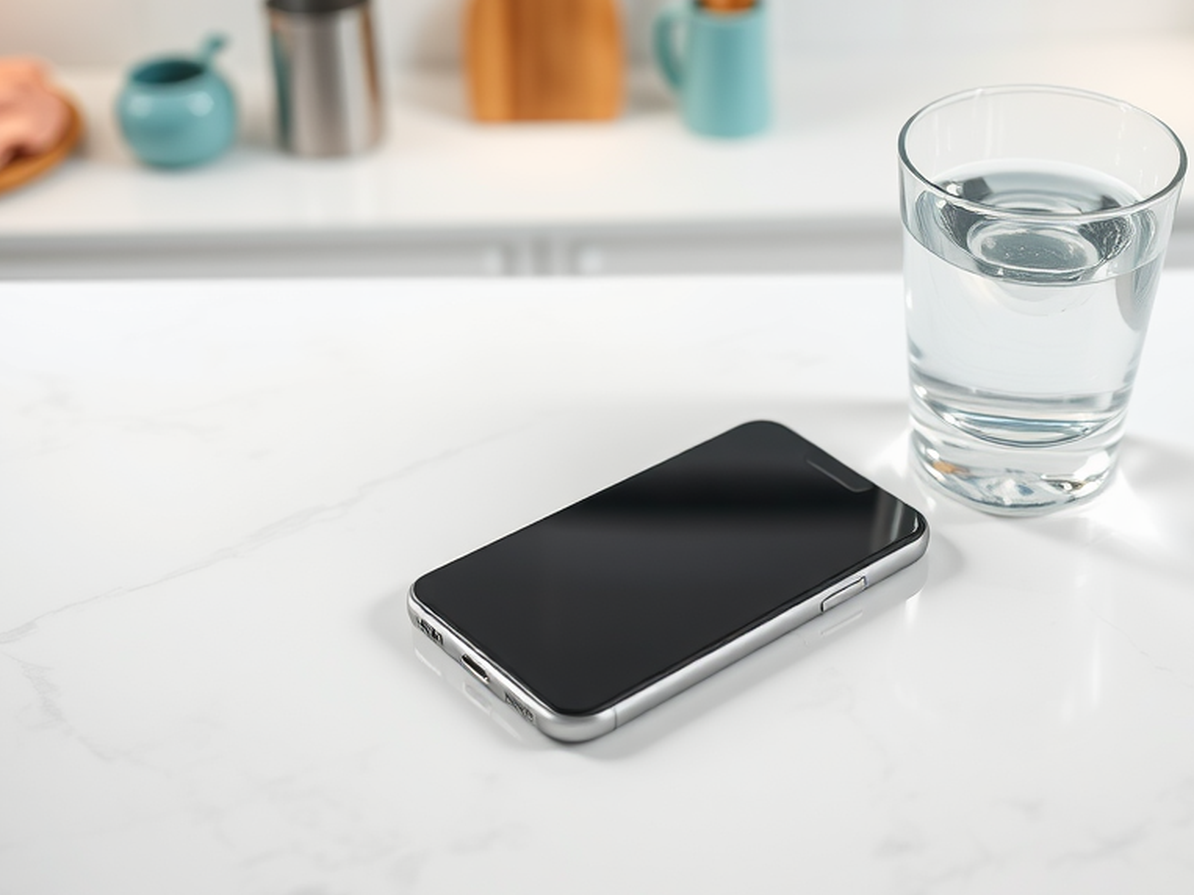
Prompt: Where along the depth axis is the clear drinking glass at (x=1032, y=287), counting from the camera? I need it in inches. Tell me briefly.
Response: Roughly 30in from the viewpoint.

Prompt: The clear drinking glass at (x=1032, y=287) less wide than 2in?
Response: No.

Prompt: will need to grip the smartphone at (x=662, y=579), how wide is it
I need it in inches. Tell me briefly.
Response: Looks like 3in.

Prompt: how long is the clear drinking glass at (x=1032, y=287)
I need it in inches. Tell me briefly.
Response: around 5in

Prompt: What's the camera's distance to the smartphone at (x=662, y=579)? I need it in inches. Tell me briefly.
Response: 30in.

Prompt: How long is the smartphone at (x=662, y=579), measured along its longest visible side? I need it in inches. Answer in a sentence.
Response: My estimate is 6in.

